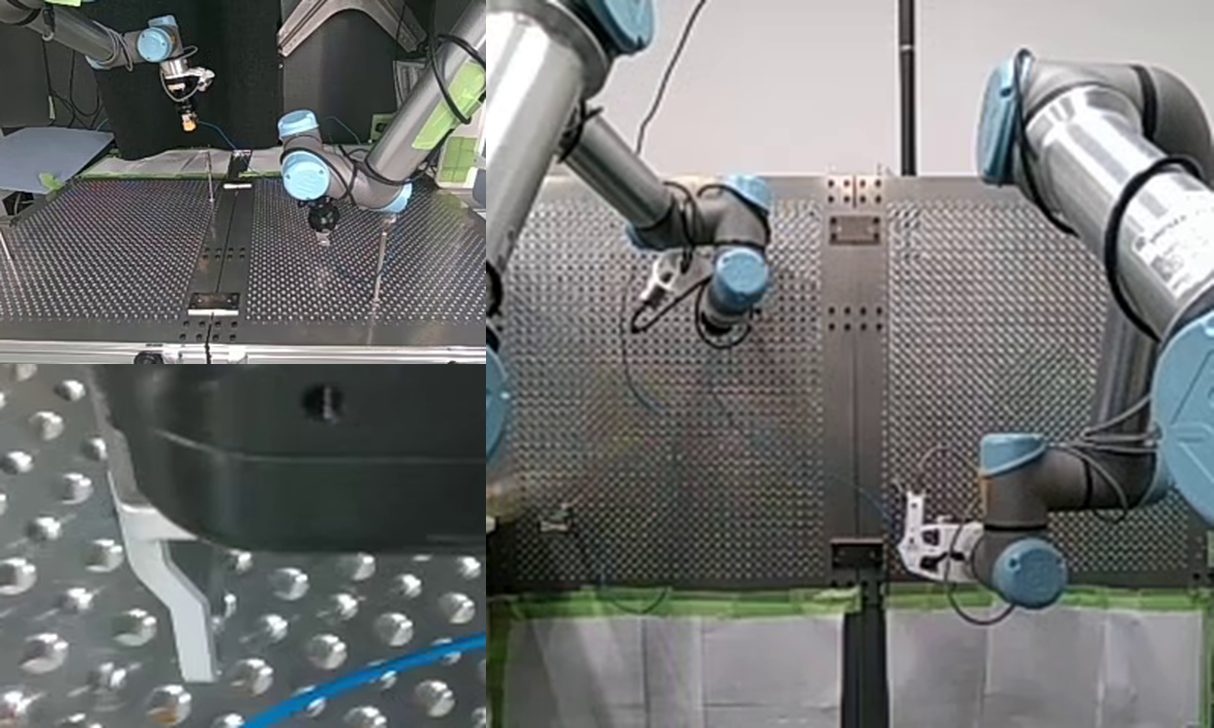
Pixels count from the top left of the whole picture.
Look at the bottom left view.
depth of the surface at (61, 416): 22.3 cm
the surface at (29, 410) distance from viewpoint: 22.2 cm
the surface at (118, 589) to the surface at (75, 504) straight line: 2.5 cm
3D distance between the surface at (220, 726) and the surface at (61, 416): 9.0 cm
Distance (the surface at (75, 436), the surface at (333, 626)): 7.9 cm
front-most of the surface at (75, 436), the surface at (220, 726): the surface at (220, 726)
